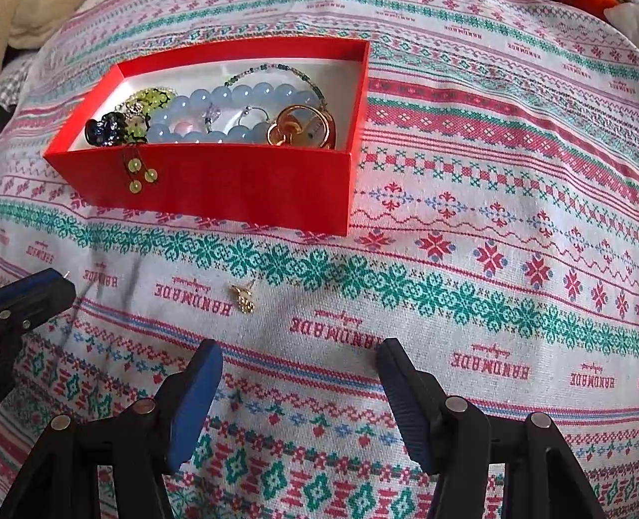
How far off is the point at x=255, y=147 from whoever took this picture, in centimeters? 10.2 centimeters or so.
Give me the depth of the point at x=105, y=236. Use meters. I'd say 0.153 meters.
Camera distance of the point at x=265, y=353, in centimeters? That's 12.6 centimeters.
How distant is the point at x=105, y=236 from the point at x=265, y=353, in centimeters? Straight line: 12.2 centimeters.
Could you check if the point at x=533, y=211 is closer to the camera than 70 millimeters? No.
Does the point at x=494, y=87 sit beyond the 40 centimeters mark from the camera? No.
